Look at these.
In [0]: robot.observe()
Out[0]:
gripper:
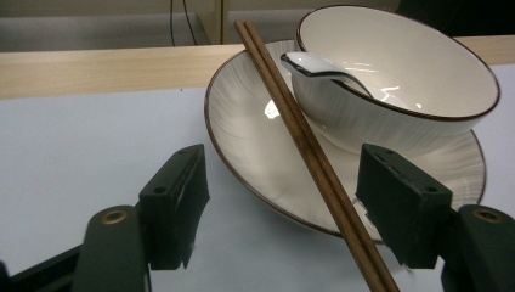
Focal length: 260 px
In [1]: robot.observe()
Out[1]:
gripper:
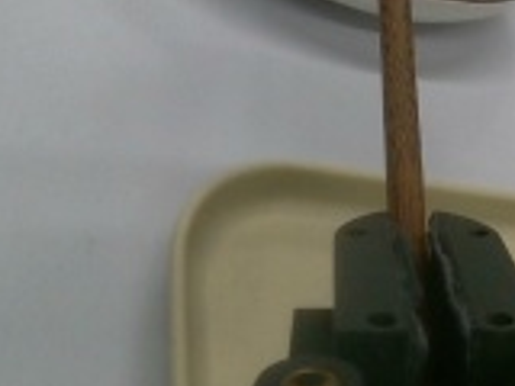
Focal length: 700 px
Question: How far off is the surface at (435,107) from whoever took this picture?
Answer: 24.9cm

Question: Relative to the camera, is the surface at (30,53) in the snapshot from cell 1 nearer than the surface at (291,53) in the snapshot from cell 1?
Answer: yep

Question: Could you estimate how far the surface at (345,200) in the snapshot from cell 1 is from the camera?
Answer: 19.2cm

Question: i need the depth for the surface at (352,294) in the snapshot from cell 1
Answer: 8.2cm

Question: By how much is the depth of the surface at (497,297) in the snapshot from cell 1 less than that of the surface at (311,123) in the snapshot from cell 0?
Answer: 8.1cm

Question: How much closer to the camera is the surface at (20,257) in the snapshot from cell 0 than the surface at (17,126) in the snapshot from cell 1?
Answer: 6.1cm

